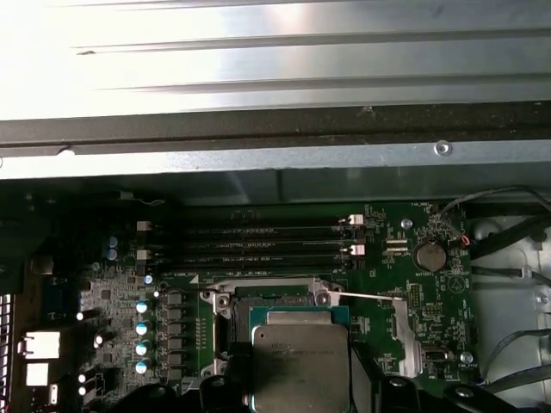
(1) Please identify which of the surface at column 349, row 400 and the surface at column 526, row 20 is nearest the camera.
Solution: The surface at column 349, row 400 is nearer.
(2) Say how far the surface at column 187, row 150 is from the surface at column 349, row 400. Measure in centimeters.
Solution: Looks like 11.8 cm.
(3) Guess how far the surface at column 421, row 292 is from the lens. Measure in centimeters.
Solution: 24.2 cm, roughly.
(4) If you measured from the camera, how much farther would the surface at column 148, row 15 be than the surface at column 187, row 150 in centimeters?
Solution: 19.8 cm, approximately.
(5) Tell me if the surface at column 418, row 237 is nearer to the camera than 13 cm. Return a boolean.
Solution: false
